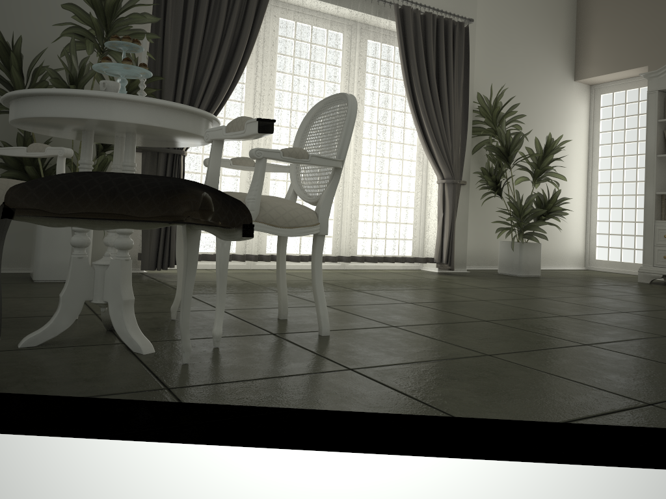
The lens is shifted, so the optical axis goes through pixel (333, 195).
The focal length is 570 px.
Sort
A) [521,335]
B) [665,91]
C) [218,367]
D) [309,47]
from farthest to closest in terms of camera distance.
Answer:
[665,91] > [309,47] > [521,335] > [218,367]

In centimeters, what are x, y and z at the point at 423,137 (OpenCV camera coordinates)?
(88, -57, 560)

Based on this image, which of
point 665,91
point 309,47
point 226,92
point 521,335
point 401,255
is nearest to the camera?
point 521,335

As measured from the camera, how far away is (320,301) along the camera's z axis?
7.77ft

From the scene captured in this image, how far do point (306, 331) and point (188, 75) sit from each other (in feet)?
8.71

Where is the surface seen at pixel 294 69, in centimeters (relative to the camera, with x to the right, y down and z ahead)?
(-34, -111, 508)

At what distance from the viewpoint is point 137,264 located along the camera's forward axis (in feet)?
14.6

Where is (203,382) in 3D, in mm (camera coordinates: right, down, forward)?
(-365, 528, 1617)

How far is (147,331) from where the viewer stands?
2263 mm

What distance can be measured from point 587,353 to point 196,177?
3.23 m

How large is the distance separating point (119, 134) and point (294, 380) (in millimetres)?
1073

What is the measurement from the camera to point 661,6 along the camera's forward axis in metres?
6.69

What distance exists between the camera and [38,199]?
1.55 m

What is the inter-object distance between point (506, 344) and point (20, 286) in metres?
2.72

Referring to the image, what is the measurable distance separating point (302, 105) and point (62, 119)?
3426mm

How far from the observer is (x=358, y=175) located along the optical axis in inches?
216

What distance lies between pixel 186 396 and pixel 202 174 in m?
3.31

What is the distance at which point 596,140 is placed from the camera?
303 inches

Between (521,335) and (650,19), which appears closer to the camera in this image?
(521,335)

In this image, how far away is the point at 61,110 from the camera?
1748mm

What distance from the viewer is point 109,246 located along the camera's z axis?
6.98 feet

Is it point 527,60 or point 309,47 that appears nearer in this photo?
point 309,47

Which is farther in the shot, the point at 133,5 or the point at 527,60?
the point at 527,60
